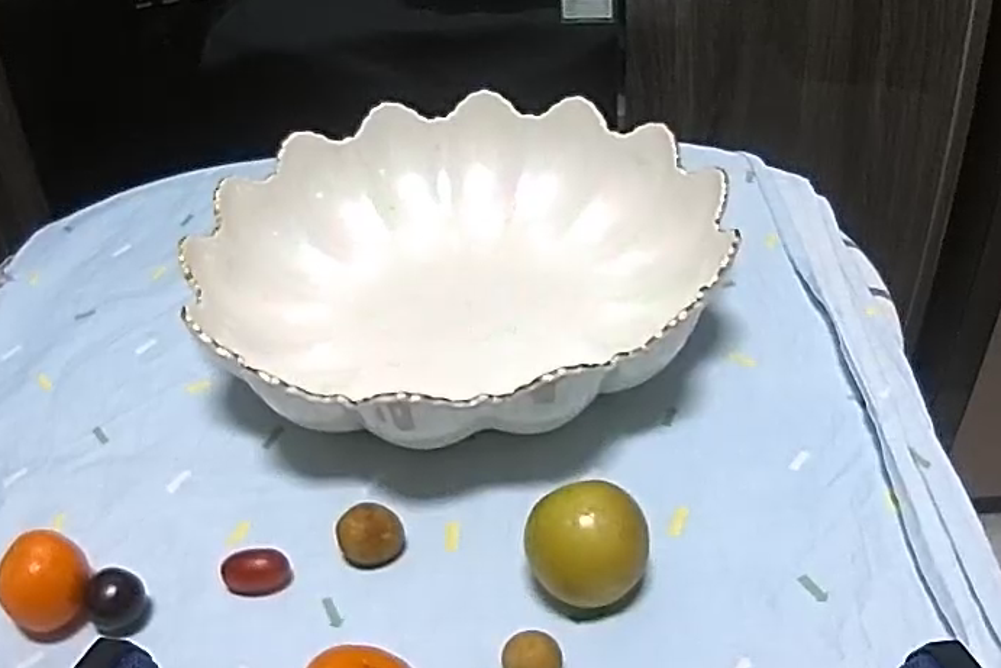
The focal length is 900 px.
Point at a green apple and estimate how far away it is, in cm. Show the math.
Position in the image: (584, 545)
Edges: (572, 484), (604, 615)
Apparent size = √((604 − 572)² + (615 − 484)²) = 135 px
Actual size ≈ 5.1 cm
Depth = focal length × actual size / apparent size = 900 × 5.1 / 135 = 34.0 cm
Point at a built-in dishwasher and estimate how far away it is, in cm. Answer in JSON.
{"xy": [299, 19], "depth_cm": 70.5}
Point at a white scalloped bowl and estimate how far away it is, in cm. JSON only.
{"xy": [455, 265], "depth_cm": 51.5}
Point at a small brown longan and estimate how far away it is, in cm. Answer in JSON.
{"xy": [368, 536], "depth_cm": 35.5}
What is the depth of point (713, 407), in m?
0.42
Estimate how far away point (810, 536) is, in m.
0.36
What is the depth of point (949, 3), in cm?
66.9
